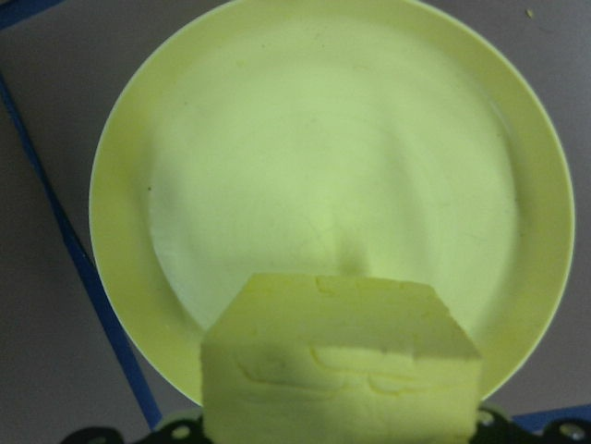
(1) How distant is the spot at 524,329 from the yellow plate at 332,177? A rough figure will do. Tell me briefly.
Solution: Around 4in, point to point.
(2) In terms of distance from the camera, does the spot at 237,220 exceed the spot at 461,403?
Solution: Yes
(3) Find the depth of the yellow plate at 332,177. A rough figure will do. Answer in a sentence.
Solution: The camera is 7in from the yellow plate at 332,177.
